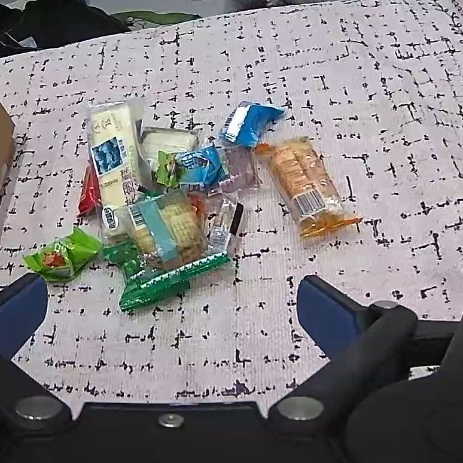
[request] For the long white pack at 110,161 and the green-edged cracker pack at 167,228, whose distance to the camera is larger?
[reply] the long white pack
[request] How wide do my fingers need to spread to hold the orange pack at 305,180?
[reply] 4.1 cm
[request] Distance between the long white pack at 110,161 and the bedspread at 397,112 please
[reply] 27.1 cm
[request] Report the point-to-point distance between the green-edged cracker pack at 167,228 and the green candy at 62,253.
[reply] 9.4 cm
